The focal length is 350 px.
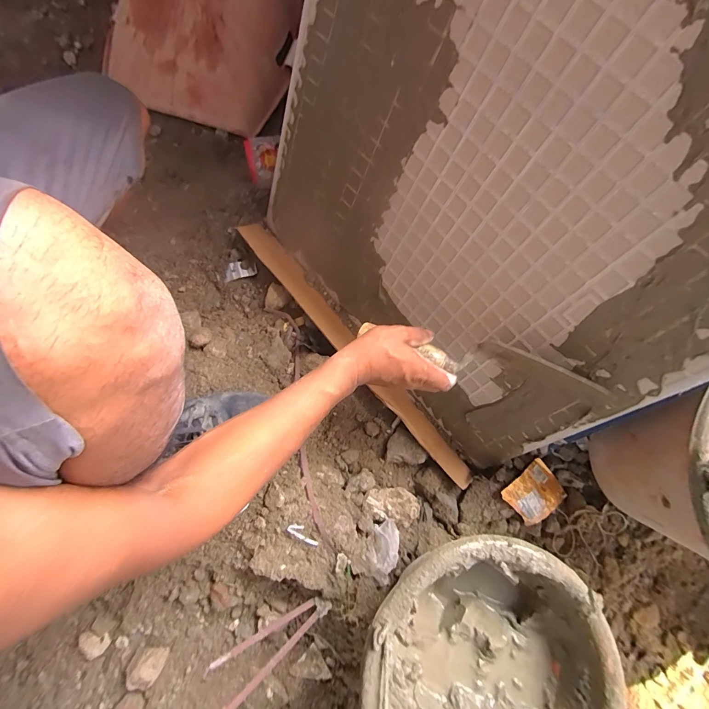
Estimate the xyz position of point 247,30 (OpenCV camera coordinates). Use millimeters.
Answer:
(-217, -660, 716)

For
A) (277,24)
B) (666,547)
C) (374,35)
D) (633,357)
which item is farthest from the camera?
(277,24)

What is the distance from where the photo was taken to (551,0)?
0.277 meters

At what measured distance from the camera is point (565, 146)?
31.1cm

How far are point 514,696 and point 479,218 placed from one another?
0.529 m

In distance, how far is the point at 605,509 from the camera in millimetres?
525

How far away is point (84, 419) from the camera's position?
175mm

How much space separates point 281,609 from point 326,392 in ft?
1.267

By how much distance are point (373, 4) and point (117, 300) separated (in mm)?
421

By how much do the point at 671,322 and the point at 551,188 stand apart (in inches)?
6.32

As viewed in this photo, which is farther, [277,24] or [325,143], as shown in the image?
[277,24]

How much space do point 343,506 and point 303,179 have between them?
51.6 cm

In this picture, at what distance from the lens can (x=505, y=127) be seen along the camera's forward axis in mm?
336

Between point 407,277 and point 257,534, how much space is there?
413 millimetres

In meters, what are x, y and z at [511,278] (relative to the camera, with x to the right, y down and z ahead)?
(0.177, -0.085, 0.397)

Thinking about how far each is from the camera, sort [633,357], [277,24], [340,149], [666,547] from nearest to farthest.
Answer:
[633,357]
[340,149]
[666,547]
[277,24]

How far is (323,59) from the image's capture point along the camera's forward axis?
1.447ft

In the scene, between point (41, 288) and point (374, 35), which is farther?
point (374, 35)

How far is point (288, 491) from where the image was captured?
476mm

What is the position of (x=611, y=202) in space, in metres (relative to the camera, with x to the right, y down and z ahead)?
(0.223, -0.132, 0.305)

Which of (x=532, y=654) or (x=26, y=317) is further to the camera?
(x=532, y=654)

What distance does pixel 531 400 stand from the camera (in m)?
0.445

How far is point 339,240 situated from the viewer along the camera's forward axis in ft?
1.862
